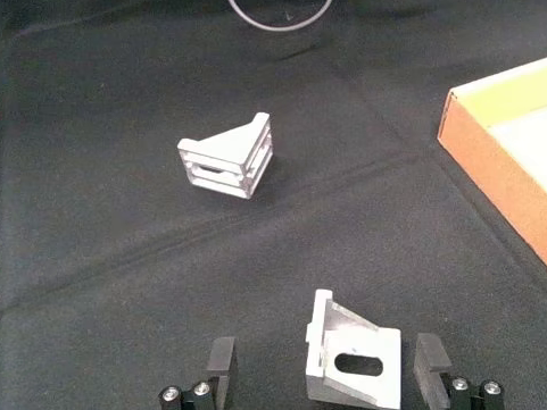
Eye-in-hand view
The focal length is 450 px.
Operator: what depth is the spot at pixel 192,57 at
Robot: 14.0 in
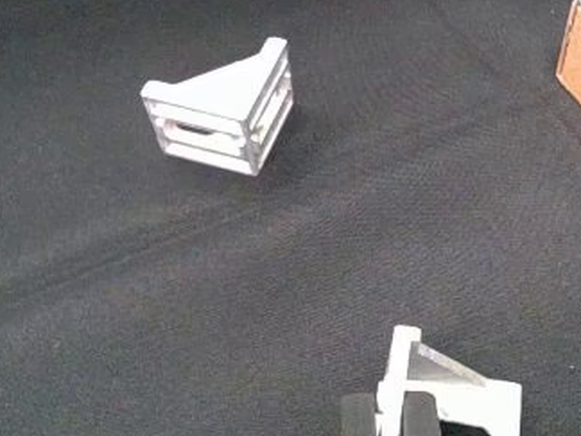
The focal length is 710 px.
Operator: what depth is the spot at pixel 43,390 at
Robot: 8.9 in
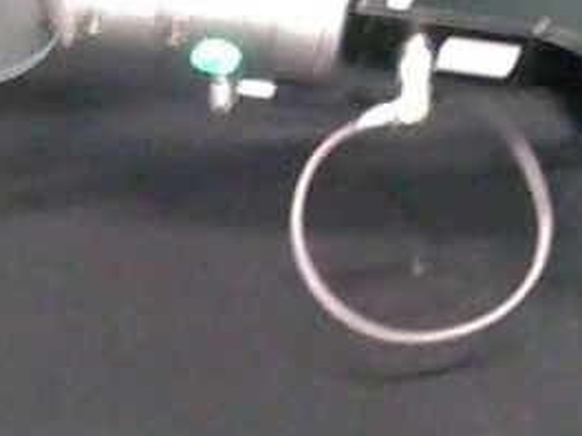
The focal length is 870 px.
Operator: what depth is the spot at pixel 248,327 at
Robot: 12.1 in
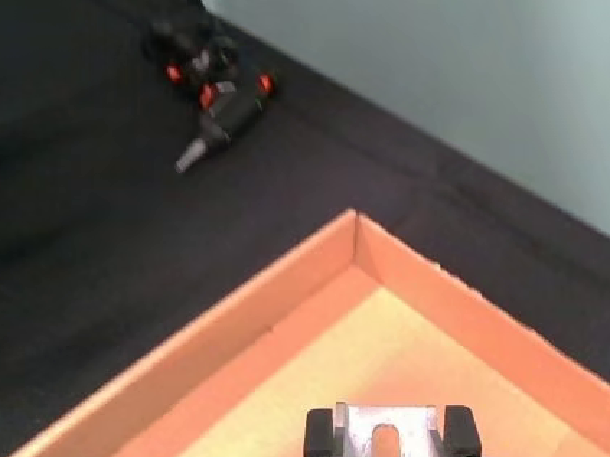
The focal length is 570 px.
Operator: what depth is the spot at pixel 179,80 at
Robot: 16.7 in
